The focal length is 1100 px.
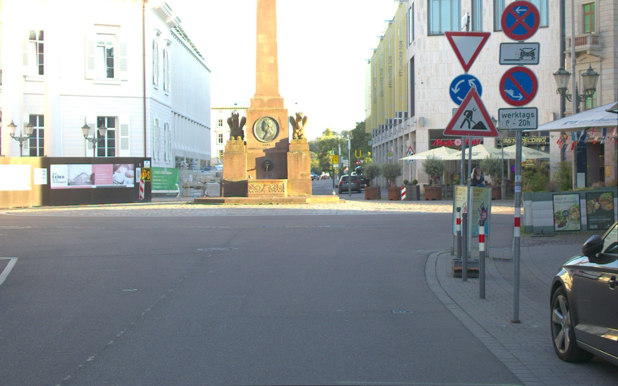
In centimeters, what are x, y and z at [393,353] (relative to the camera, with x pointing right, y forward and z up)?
(74, 952, -142)

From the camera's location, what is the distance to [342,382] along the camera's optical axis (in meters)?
8.24

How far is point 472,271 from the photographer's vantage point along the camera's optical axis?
15.7 meters

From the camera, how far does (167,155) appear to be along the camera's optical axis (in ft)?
248

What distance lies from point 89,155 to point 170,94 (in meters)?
9.66

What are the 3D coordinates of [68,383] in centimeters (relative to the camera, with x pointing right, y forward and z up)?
(-176, 812, -143)

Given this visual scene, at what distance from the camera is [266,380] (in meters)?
8.38

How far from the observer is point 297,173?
45304 millimetres

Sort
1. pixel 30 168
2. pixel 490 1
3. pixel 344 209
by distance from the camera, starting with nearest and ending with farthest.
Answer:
pixel 344 209 → pixel 30 168 → pixel 490 1

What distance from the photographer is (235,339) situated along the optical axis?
10362 millimetres

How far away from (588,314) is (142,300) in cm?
644

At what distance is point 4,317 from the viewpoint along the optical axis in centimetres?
1206

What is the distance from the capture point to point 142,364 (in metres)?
8.91

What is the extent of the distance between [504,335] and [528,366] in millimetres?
1664

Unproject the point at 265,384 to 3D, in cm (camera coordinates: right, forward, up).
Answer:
(-31, 808, -142)

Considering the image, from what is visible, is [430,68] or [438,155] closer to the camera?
[438,155]

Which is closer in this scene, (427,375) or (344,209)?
(427,375)

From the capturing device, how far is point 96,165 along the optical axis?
2324 inches

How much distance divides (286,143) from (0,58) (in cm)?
2648

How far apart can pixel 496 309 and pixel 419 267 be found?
16.8 feet

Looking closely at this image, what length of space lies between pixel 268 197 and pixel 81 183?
17884 mm

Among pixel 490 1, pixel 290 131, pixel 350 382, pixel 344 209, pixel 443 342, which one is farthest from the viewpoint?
pixel 490 1

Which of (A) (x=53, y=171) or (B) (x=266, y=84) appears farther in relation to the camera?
(A) (x=53, y=171)
